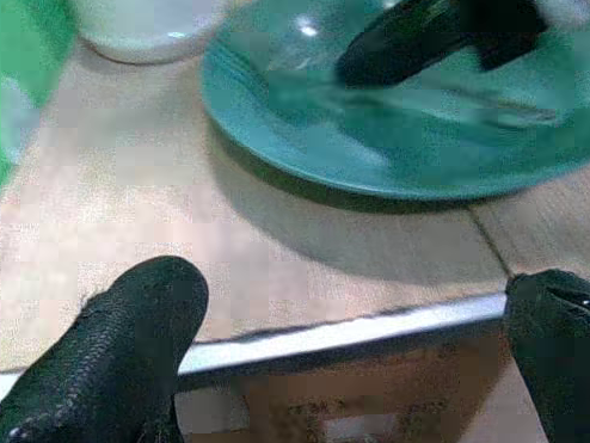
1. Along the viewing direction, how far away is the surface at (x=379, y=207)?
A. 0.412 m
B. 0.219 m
B
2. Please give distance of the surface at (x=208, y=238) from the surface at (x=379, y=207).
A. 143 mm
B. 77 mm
B
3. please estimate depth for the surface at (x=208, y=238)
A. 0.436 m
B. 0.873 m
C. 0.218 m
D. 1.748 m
C
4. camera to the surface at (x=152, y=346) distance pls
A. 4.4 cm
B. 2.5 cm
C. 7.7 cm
C
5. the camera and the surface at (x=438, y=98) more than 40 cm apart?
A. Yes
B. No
B
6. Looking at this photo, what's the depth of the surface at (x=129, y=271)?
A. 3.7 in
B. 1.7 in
A
